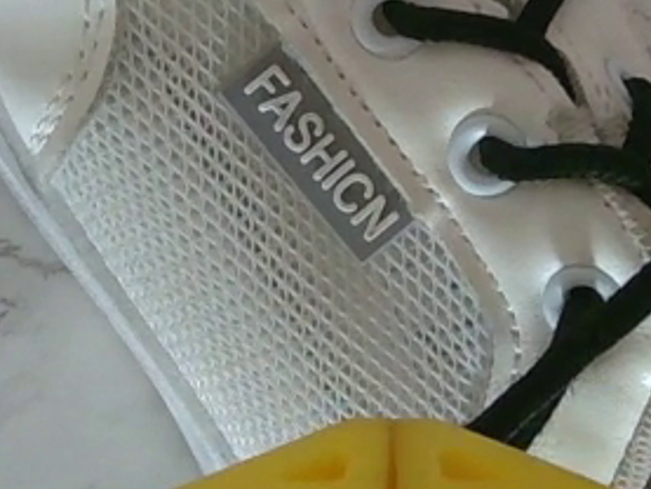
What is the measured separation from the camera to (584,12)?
110 millimetres

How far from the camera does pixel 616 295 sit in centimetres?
9.3

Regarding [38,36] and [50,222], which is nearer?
[38,36]

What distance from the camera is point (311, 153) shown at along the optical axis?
10.6 centimetres

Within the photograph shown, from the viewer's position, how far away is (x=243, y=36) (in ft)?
0.338

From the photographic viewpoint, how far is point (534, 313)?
4.04 inches

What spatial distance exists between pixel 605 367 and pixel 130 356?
82mm

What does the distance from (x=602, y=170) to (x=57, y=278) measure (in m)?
0.088

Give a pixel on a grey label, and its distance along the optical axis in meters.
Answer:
(323,156), 0.106 meters

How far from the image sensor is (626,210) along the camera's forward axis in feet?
0.320

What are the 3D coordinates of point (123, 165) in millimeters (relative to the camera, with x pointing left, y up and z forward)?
(24, 9, 110)

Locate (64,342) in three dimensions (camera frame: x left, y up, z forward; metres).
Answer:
(0.041, -0.015, 0.148)

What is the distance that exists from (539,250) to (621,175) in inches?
0.48

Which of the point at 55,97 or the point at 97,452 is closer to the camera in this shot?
the point at 55,97

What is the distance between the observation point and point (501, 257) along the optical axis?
103 mm

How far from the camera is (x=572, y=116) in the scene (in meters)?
0.101

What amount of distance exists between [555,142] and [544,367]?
0.081 ft

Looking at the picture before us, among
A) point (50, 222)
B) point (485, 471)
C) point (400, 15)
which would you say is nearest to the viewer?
point (485, 471)
